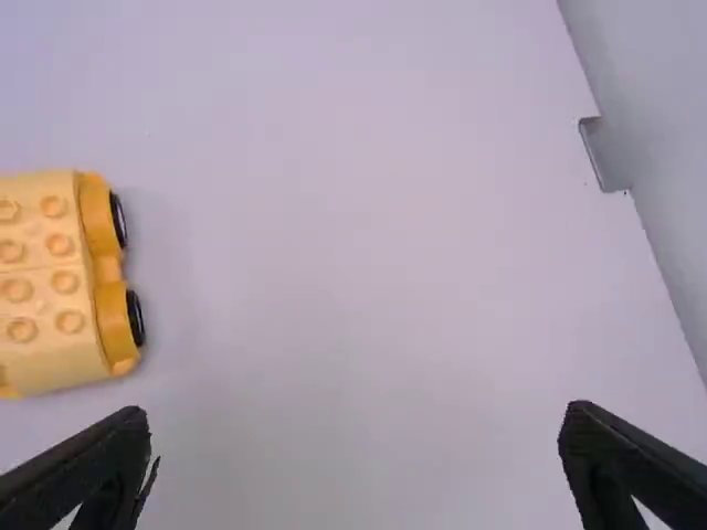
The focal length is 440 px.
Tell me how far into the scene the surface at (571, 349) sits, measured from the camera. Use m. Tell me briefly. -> The surface at (571, 349) sits 0.297 meters from the camera.
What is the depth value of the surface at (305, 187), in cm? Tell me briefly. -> The distance between the lens and the surface at (305, 187) is 25.7 centimeters.
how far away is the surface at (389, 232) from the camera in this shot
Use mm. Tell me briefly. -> The surface at (389, 232) lies at roughly 269 millimeters from the camera.
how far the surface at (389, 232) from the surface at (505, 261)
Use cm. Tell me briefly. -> The distance separating the surface at (389, 232) and the surface at (505, 261) is roughly 8.7 centimeters.
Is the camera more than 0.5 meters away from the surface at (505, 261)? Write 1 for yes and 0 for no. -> 0
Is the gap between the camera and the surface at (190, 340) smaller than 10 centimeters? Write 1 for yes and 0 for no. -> 0
